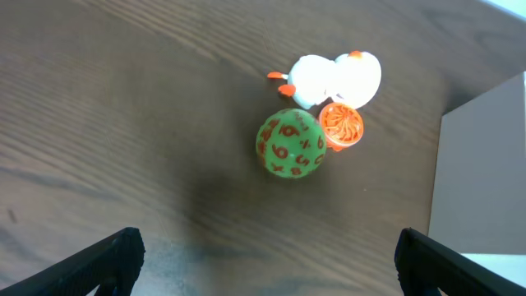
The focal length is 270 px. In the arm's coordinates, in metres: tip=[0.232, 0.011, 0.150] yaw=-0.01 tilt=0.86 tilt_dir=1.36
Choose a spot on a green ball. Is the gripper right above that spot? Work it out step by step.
Green ball: at (291, 144)
Where the gripper would land: (221, 249)
Offset right in the picture: about 0.048 m
Offset up in the picture: about 0.083 m
Picture right, in the arm's axes = (cos(yaw), sin(yaw)) = (cos(-0.01), sin(-0.01)) = (1.000, -0.010)
Picture up, in the arm's axes = (-sin(yaw), cos(yaw)) = (0.010, 1.000)
Move = offset right * picture right + offset up * picture up = 0.048 * (1.000, -0.010) + 0.083 * (0.010, 1.000) = (0.049, 0.083) m
Goal = tip + move = (0.232, 0.011) + (0.049, 0.083) = (0.281, 0.094) m
Length of the move = sqrt(0.049^2 + 0.083^2) = 0.096 m
Lined up (within 0.02 m)? 0.096 >= 0.02, so no
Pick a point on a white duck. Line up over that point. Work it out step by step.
White duck: at (322, 78)
Where the gripper would land: (221, 249)
Offset right in the picture: about 0.088 m
Offset up in the picture: about 0.165 m
Picture right, in the arm's axes = (cos(yaw), sin(yaw)) = (cos(-0.01), sin(-0.01)) = (1.000, -0.010)
Picture up, in the arm's axes = (-sin(yaw), cos(yaw)) = (0.010, 1.000)
Move = offset right * picture right + offset up * picture up = 0.088 * (1.000, -0.010) + 0.165 * (0.010, 1.000) = (0.090, 0.164) m
Goal = tip + move = (0.232, 0.011) + (0.090, 0.164) = (0.322, 0.175) m
Length of the move = sqrt(0.090^2 + 0.164^2) = 0.187 m
Lined up already (within 0.02 m)? 0.187 >= 0.02, so no
